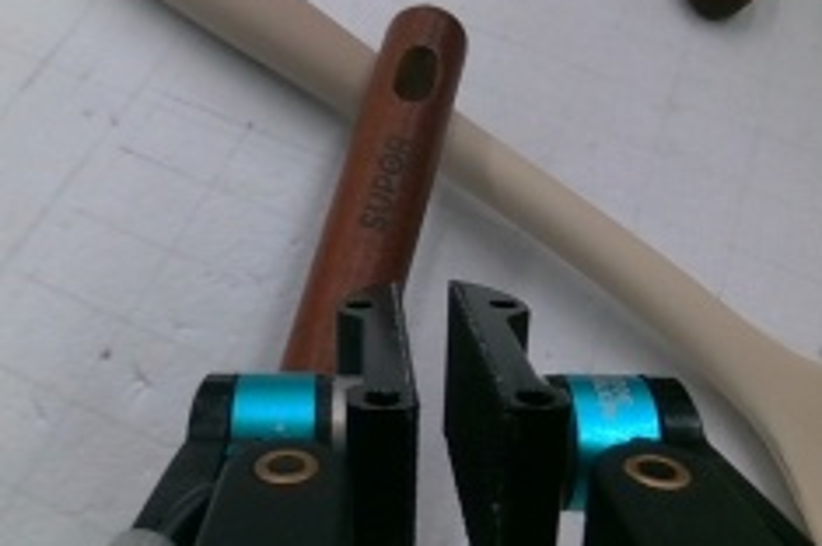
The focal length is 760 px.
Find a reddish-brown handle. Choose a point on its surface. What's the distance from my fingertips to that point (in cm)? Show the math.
Where the fingertips would meet: at (420, 354), depth ≈ 11.2 cm
Reddish-brown handle: at (372, 222), depth ≈ 13.8 cm
Forward = object depth - fingertip depth = 13.8 - 11.2 = 2.6 cm
Right of the fingertips ≈ -0.6 cm
Down from the fingertips ≈ -2.2 cm
Straight-line distance = sqrt(forward^2 + right^2 + down^2) = sqrt(2.6^2 + (-0.6)^2 + (-2.2)^2) = 3.5 cm
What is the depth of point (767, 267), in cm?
17.9
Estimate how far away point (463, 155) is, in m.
0.167
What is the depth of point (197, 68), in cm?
19.5
